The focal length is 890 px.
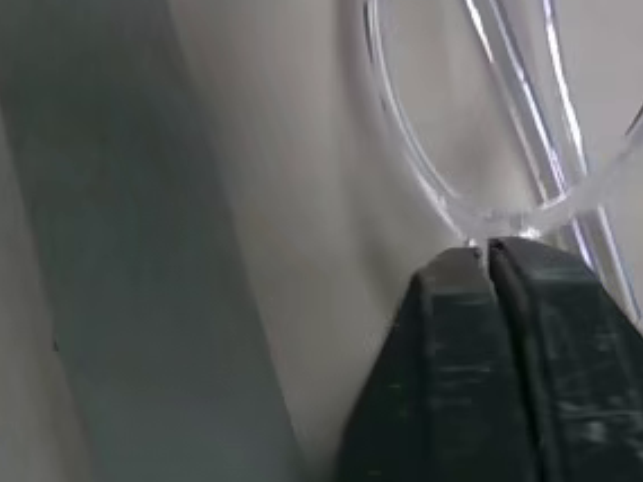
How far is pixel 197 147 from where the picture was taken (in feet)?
0.381

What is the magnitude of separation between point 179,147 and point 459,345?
0.176 ft

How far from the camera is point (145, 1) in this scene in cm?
11.8

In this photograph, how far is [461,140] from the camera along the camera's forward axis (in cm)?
12.7

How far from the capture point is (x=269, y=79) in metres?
0.133

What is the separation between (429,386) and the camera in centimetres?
6.9

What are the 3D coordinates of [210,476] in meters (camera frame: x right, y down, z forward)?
(-0.012, 0.025, 0.098)

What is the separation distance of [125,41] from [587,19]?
66 millimetres

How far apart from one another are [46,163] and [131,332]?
0.072 ft

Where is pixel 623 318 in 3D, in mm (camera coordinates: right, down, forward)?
(26, 7, 74)

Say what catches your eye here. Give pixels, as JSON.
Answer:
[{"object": "clear glasses", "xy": [529, 3]}]

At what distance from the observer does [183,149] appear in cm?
11.4

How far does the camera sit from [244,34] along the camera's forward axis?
136 mm

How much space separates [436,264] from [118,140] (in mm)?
43

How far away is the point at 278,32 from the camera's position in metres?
0.135
